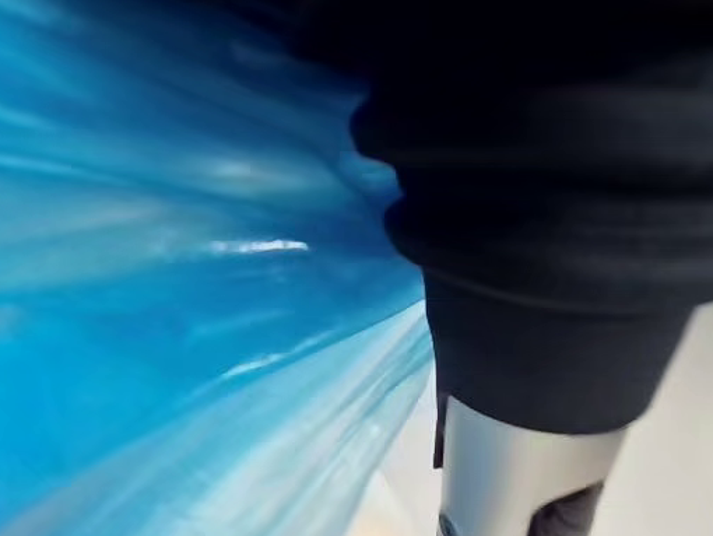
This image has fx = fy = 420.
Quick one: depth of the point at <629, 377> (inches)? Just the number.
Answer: 5.8
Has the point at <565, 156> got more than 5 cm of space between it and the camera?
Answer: Yes
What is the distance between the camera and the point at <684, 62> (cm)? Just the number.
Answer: 8.0
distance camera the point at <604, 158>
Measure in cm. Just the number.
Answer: 11.3
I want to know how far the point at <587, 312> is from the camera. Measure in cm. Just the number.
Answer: 12.4
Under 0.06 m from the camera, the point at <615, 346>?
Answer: No
